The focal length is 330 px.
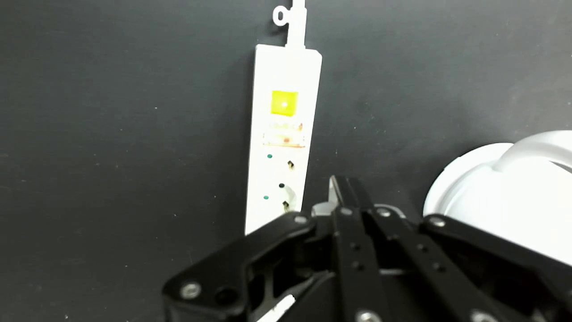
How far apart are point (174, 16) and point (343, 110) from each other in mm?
164

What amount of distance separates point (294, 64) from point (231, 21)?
0.063m

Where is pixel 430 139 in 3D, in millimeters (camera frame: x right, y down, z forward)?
(143, -23, 329)

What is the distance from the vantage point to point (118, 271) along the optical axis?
358 millimetres

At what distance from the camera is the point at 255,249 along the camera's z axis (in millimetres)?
103

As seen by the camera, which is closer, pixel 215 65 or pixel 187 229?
pixel 215 65

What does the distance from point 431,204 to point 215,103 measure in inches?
9.55

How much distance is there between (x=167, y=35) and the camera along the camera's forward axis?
0.265 metres

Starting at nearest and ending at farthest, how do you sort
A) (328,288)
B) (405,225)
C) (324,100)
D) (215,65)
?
(328,288), (405,225), (215,65), (324,100)

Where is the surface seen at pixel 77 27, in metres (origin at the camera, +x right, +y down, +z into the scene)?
(-0.164, -0.106, 0.256)

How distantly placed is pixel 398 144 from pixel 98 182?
29.4 cm

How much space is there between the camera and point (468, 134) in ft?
1.086

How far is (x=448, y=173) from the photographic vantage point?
1.094 feet

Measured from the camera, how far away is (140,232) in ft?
1.114

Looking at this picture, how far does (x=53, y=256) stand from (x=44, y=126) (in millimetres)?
145

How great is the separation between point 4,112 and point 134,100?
10.7cm

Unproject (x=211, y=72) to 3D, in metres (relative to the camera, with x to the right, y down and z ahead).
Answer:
(-0.066, -0.077, 0.281)

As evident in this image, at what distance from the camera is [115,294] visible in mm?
370

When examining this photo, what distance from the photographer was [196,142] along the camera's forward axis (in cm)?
30.5

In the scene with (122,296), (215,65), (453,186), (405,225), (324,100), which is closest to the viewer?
(405,225)

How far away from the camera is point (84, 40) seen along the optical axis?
261 mm

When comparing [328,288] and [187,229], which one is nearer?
[328,288]

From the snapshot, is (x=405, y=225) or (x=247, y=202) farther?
(x=247, y=202)
